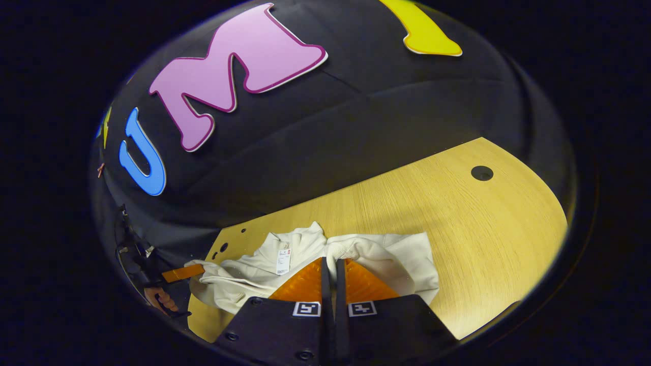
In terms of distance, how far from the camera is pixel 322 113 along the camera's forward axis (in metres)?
0.273

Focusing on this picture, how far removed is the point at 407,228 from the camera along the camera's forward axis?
0.262 metres

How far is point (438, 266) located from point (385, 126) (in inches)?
12.14

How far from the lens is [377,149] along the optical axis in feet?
1.155

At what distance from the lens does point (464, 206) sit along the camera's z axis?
22.1cm

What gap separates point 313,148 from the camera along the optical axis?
1.106 ft

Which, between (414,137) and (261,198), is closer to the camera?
(414,137)

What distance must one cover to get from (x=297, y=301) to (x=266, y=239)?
0.388 m

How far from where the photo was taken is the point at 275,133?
0.974ft

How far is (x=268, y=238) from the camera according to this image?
0.414 meters

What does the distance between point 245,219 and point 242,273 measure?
0.876 ft

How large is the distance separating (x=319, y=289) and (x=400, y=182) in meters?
0.348

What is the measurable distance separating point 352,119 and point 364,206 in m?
0.216

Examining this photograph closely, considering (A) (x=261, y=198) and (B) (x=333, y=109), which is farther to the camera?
(A) (x=261, y=198)

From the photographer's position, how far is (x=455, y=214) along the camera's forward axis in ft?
0.725

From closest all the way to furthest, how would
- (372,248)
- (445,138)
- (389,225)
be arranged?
(372,248) < (389,225) < (445,138)

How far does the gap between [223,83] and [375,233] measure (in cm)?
43.3

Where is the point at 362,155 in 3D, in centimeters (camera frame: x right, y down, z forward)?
(8.3, -8.4, 36.4)

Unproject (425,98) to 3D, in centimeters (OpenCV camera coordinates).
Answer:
(20.4, -20.9, 24.5)

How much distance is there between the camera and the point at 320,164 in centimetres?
37.7

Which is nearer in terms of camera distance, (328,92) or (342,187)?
(328,92)

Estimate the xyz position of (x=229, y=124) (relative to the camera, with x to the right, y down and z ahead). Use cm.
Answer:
(-19.3, -14.2, 26.1)

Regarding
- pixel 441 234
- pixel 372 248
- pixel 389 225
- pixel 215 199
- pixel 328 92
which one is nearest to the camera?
pixel 372 248
